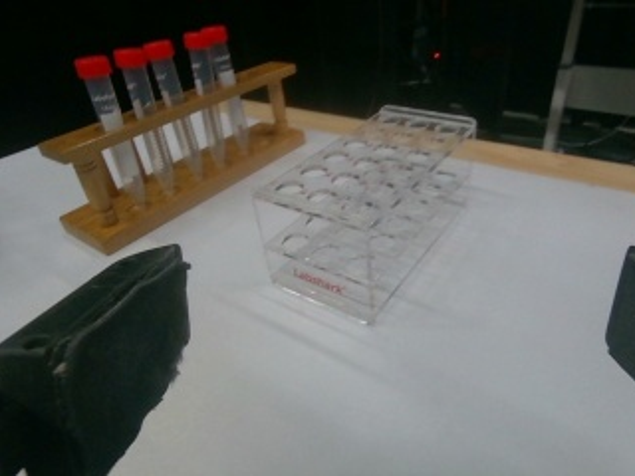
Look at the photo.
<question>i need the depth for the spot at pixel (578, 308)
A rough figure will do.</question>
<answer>Estimated at 0.25 metres.</answer>
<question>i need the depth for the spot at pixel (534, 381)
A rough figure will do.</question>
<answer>Estimated at 0.21 metres.</answer>
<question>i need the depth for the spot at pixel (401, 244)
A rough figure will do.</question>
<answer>Estimated at 0.30 metres.</answer>
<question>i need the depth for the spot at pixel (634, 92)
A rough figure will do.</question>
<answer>Estimated at 1.35 metres.</answer>
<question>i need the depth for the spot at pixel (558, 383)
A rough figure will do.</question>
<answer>Estimated at 0.21 metres.</answer>
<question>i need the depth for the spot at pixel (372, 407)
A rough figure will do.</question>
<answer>Estimated at 0.21 metres.</answer>
